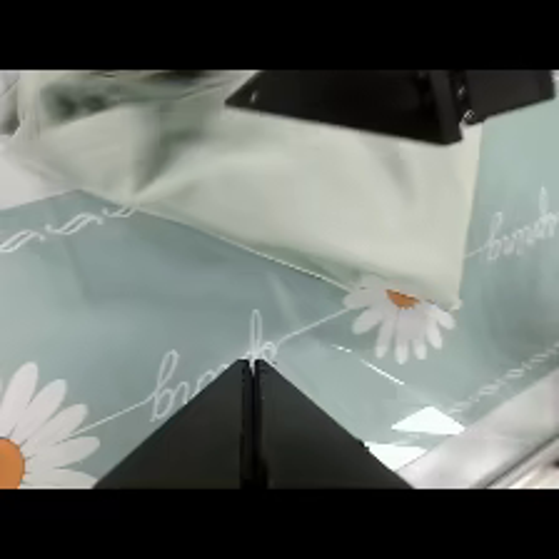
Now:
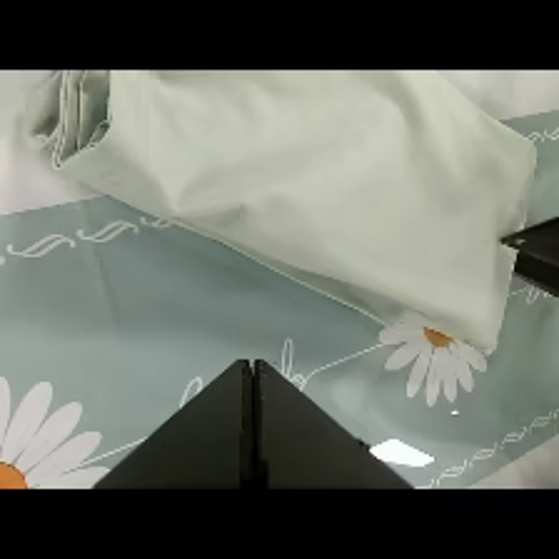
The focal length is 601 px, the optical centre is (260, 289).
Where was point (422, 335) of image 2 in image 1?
[386, 298]
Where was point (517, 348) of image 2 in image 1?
[483, 304]
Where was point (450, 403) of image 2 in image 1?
[421, 360]
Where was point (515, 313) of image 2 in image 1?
[477, 271]
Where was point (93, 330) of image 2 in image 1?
[70, 313]
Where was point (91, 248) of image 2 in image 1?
[59, 240]
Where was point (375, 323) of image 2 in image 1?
[339, 289]
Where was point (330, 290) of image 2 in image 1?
[292, 260]
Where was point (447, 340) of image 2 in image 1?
[412, 301]
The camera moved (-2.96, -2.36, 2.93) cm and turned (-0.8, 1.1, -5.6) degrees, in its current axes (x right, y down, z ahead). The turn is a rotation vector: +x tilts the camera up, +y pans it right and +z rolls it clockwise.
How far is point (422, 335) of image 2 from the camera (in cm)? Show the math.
In image 1: (386, 298)
Lens distortion: small
Without the rotation = (386, 298) rotated by (0.8, -1.1, 5.6) degrees = (373, 301)
Parallax in x = 373 − 422 = -49 px
Pixels from centre = 373 − 260 = 113 px
Depth = (focal length × move right − pixels from centre × move ahead) ÷ parallax = (601 × (-2.96) − 113 × 2.93) ÷ (-49) = (-1778.96 − 331.09) ÷ (-49) = -2110.05 ÷ (-49) = 43.1 cm
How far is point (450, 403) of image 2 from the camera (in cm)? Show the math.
In image 1: (421, 360)
Lens distortion: small
Without the rotation = (421, 360) rotated by (0.8, -1.1, 5.6) degrees = (401, 366)
Parallax in x = 401 − 450 = -49 px
Pixels from centre = 401 − 260 = 141 px
Depth = (focal length × move right − pixels from centre × move ahead) ÷ parallax = (601 × (-2.96) − 141 × 2.93) ÷ (-49) = (-1778.96 − 413.13) ÷ (-49) = -2192.09 ÷ (-49) = 44.7 cm
